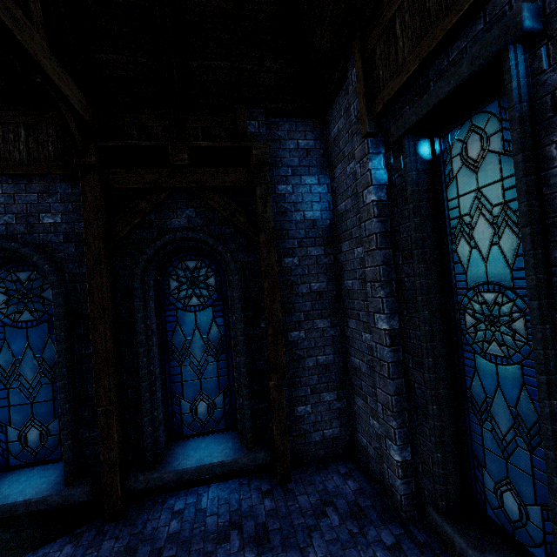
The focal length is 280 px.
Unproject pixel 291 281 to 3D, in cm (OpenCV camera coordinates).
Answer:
(26, 6, 567)

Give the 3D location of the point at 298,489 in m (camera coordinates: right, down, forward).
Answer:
(0.36, 3.72, 4.91)

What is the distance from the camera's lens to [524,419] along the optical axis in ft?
9.01

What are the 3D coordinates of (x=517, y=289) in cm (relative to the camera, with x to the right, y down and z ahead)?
(233, 11, 271)

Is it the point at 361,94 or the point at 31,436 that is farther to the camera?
the point at 31,436

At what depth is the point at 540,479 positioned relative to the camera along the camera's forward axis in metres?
2.64

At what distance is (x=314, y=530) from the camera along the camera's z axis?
408 cm

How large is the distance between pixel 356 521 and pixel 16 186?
778 centimetres

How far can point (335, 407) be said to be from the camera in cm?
574

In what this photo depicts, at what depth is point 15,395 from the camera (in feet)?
16.6

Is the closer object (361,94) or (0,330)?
(361,94)

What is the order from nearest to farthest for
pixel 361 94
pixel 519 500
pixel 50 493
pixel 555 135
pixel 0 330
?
pixel 555 135
pixel 519 500
pixel 361 94
pixel 50 493
pixel 0 330

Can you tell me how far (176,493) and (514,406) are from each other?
18.0ft

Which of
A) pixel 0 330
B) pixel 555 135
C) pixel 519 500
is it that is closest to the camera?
pixel 555 135

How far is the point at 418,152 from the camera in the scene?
3580 mm

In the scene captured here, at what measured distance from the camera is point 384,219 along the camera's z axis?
421 cm

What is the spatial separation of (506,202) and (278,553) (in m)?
5.11

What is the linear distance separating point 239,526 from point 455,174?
227 inches

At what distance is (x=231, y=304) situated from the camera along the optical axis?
5.38 m

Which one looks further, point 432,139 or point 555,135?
point 432,139

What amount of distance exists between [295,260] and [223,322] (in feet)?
6.46

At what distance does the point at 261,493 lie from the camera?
16.0 ft

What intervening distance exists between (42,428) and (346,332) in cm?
599
